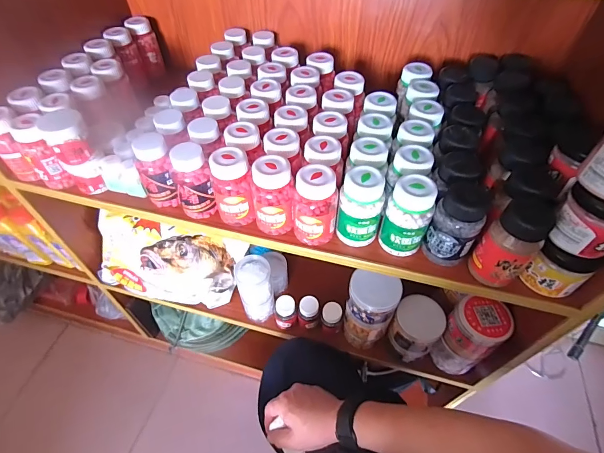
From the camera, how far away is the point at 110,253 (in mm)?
730

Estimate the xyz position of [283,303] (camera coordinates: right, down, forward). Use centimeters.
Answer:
(-3.5, 14.7, 65.8)

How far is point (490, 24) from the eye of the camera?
0.550 metres

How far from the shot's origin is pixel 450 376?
64.4cm

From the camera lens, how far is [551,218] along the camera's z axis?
1.134ft

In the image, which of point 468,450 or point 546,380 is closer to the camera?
point 468,450

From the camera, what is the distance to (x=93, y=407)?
115.4cm

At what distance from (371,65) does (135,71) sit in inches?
17.91

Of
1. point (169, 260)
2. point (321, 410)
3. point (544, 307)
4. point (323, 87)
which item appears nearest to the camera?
point (544, 307)

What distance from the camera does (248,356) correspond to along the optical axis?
972 mm

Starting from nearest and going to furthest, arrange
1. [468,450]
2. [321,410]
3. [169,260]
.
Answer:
[468,450]
[321,410]
[169,260]

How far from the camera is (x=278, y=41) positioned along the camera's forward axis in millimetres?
653

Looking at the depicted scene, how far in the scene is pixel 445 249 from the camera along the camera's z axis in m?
0.406

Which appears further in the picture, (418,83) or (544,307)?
(418,83)

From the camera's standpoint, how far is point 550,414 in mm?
988

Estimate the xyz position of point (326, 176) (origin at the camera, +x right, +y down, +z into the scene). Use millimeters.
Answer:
(28, -57, 392)

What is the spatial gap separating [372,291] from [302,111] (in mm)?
295

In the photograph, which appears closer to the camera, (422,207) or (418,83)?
(422,207)

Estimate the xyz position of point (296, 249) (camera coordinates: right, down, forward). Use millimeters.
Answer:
(-7, 30, 453)

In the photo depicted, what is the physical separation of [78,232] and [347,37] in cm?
63.7

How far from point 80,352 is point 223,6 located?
1.183 meters

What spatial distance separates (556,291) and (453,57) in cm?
41.6

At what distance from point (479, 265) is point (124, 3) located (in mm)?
786
